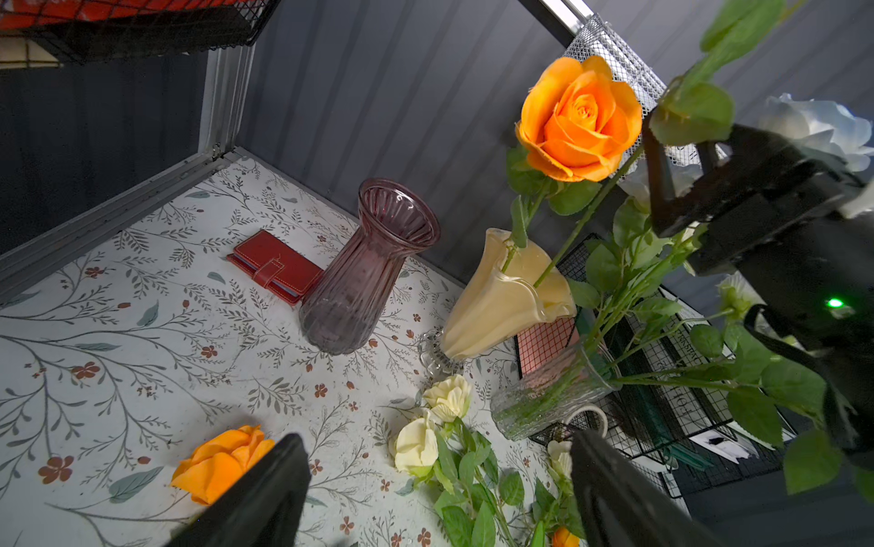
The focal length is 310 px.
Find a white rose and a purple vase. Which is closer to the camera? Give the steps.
White rose: pixel (447, 397), depth: about 42.3 cm
Purple vase: pixel (341, 310), depth: about 36.5 cm
Comparison: 36.5 < 42.3
Closer: purple vase
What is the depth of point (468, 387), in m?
0.460
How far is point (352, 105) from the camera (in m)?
0.532
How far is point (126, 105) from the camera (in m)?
0.383
